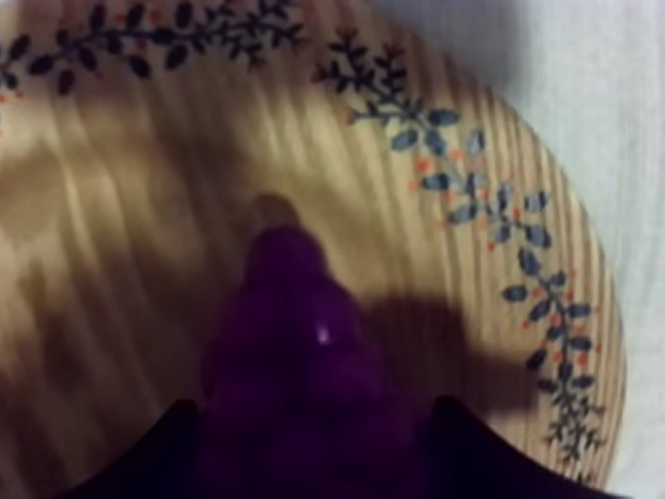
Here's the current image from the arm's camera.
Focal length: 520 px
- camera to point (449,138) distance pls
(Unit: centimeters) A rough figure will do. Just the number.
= 15
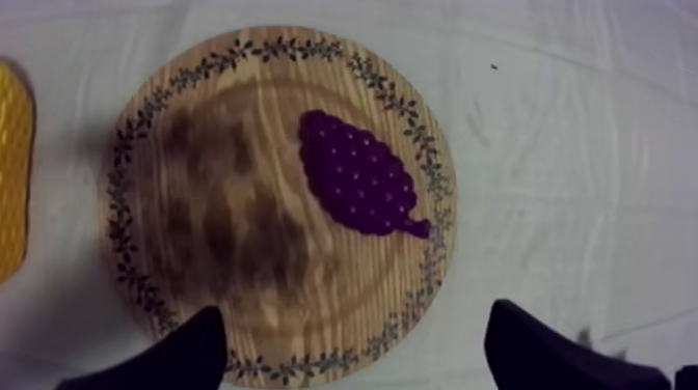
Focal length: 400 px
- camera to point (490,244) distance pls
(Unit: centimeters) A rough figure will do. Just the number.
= 41
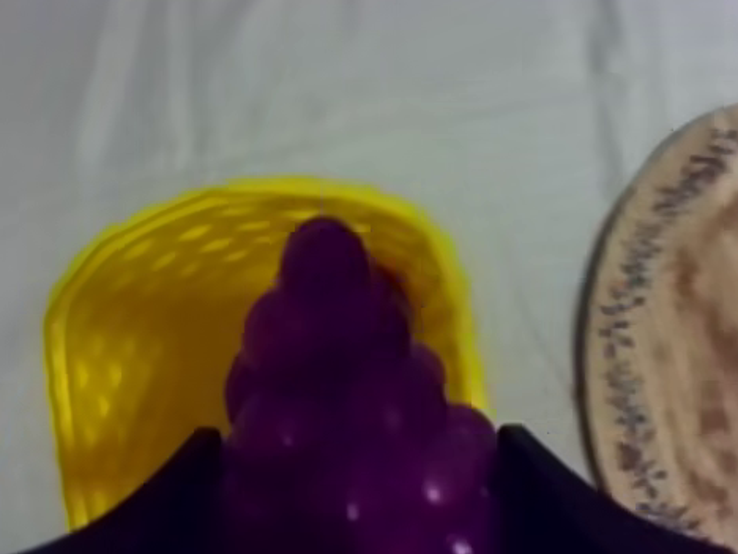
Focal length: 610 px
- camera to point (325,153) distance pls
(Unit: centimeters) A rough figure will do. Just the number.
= 37
